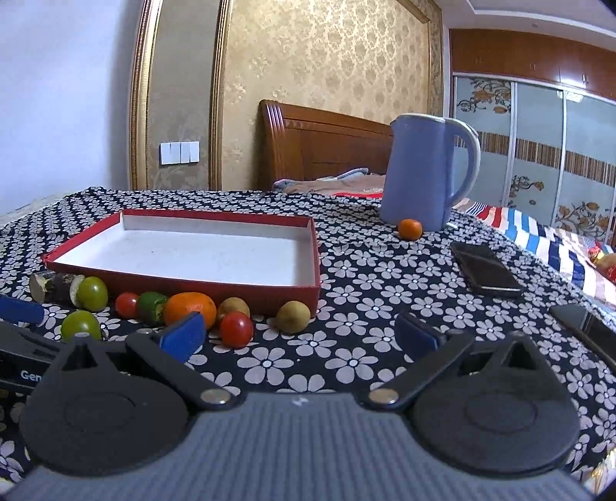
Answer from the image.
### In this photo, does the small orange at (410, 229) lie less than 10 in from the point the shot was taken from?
No.

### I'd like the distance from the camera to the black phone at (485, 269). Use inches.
13.6 in.

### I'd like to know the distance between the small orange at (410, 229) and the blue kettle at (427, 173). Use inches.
5.2 in.

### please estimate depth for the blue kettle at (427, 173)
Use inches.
20.1 in.

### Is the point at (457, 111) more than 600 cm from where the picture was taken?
No.

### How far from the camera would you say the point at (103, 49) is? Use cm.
76.9 cm.

